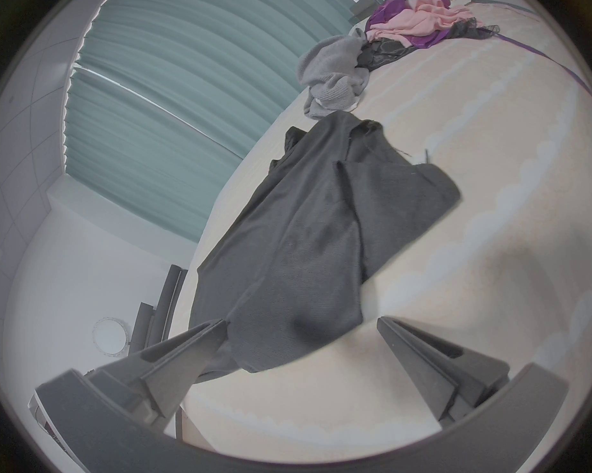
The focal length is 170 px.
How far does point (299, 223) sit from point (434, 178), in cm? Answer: Around 13.0 cm, point to point.
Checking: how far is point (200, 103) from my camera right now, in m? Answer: I'd say 1.064 m.
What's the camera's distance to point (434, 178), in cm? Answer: Depth: 8.9 cm.
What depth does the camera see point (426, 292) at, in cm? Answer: Approximately 7.3 cm.
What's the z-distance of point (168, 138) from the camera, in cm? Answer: Looks like 122.4 cm.
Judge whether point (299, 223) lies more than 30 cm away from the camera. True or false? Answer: false
